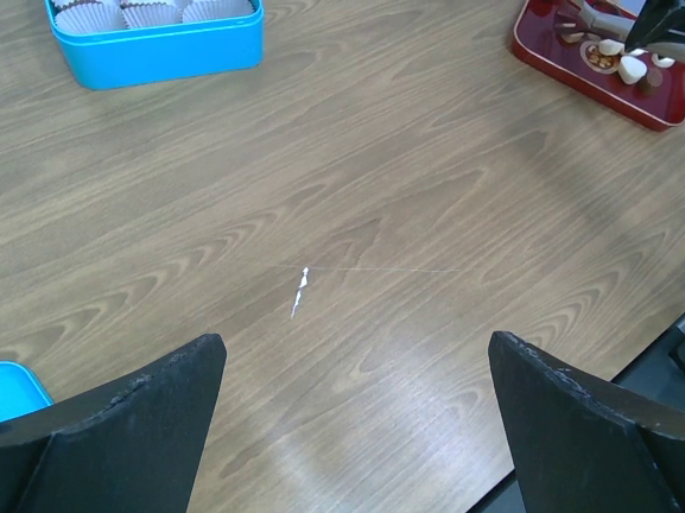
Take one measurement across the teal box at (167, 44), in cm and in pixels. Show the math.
Actual size ≈ 17.7 cm
Opposite edges: (59, 44), (262, 44)
Size in pixels = 262 − 59 = 203 px
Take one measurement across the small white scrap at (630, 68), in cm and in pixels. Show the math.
Actual size ≈ 3.6 cm
Opposite edges: (620, 59), (641, 79)
Size in pixels = √((641 − 620)² + (79 − 59)²) = 29 px
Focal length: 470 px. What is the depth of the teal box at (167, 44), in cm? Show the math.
Distance = focal length × actual size ÷ size in pixels = 470 × 17.7 ÷ 203 = 41.0 cm
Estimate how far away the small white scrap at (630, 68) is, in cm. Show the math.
Distance = focal length × actual size ÷ size in pixels = 470 × 3.6 ÷ 29 = 58.3 cm
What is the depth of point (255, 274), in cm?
40.8
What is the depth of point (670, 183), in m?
0.554
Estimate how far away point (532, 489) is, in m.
0.115
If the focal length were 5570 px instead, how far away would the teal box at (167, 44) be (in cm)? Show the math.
Distance = focal length × actual size ÷ size in pixels = 5570 × 17.7 ÷ 203 = 485.7 cm
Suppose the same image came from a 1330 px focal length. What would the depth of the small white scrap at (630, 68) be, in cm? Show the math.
Distance = focal length × actual size ÷ size in pixels = 1330 × 3.6 ÷ 29 = 165.1 cm
